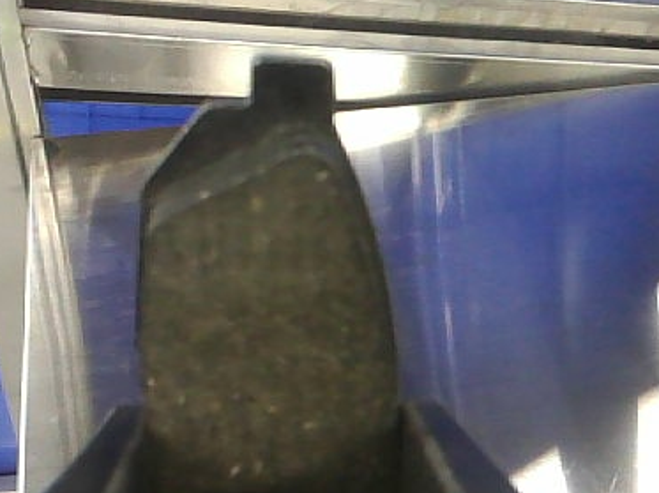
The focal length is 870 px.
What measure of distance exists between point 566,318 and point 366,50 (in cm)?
24.1

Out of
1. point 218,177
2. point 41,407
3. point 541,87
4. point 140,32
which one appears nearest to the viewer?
point 218,177

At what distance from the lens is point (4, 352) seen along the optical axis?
0.667 m

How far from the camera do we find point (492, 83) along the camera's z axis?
2.080ft

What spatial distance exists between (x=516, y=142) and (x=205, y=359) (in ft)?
1.667

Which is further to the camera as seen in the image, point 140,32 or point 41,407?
point 140,32

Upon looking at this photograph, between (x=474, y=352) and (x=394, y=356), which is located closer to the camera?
(x=394, y=356)

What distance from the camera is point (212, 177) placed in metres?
0.102

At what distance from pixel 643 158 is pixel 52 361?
1.287 feet

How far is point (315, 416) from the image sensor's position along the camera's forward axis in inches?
4.21

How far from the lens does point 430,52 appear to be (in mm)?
610

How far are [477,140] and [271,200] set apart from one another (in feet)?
1.630

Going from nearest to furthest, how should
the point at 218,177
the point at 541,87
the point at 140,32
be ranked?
1. the point at 218,177
2. the point at 140,32
3. the point at 541,87

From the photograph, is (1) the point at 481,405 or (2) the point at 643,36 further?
(2) the point at 643,36

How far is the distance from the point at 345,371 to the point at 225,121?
34 mm

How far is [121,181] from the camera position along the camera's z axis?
1.724 feet

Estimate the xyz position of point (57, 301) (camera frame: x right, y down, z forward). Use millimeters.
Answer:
(-140, 28, 443)

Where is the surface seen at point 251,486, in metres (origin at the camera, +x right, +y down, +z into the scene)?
(-0.010, 0.030, 0.108)

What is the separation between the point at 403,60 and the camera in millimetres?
606

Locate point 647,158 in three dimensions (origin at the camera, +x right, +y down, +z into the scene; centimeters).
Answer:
(20.5, -5.7, 58.2)

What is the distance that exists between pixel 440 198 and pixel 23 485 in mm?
288

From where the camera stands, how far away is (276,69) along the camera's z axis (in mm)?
110

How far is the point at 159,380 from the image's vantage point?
0.344ft
